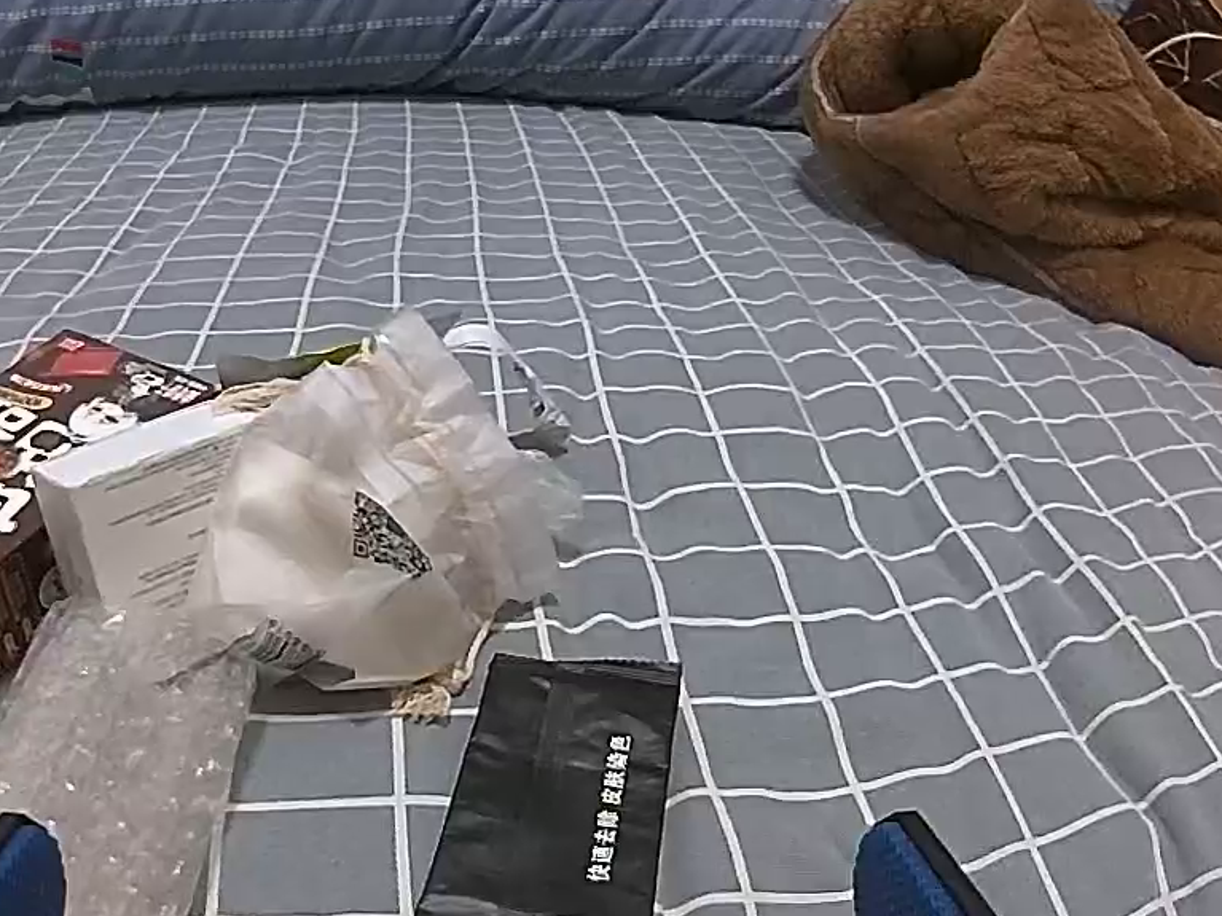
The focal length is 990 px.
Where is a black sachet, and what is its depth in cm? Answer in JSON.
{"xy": [560, 819], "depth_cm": 26.2}
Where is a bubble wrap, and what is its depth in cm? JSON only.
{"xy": [110, 843], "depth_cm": 24.7}
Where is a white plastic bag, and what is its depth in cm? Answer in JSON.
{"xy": [378, 520], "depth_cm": 27.6}
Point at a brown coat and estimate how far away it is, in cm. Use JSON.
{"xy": [1081, 156], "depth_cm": 52.8}
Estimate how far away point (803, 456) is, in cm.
41.4
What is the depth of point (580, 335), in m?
0.50
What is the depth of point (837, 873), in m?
0.26
